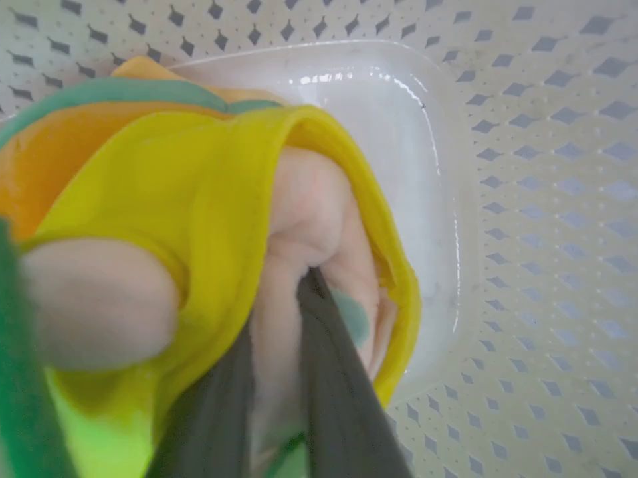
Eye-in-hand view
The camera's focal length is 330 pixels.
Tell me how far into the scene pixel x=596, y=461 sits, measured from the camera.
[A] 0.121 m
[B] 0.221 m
A
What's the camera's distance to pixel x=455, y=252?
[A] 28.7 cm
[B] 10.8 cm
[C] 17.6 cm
C
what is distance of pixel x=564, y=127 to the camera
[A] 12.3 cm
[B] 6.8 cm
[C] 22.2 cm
A
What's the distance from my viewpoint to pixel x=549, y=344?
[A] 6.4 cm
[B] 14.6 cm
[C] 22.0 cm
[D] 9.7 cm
B
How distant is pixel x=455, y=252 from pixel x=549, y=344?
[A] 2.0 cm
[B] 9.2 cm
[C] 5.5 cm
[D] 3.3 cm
C
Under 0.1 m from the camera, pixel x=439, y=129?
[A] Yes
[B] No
B
